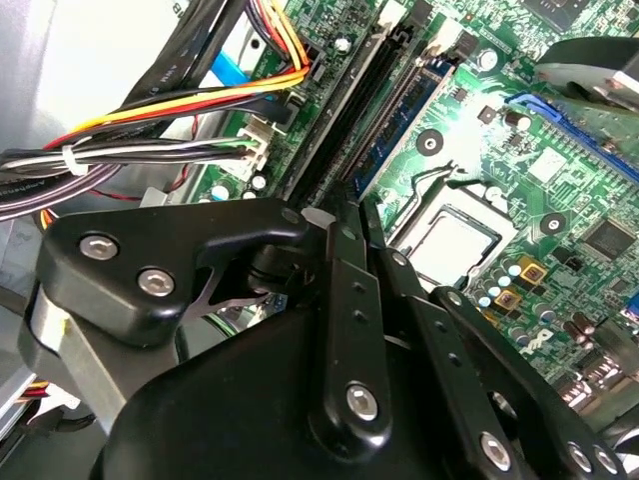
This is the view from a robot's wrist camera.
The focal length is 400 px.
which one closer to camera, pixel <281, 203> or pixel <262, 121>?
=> pixel <281, 203>
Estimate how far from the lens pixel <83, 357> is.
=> 70 mm
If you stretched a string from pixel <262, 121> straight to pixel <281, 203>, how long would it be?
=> 56 mm
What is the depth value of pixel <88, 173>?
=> 131 mm
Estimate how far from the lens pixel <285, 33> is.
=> 122 mm
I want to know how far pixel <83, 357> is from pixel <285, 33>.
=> 104 mm
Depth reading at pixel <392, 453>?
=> 67 mm
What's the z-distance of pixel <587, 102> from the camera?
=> 127 mm
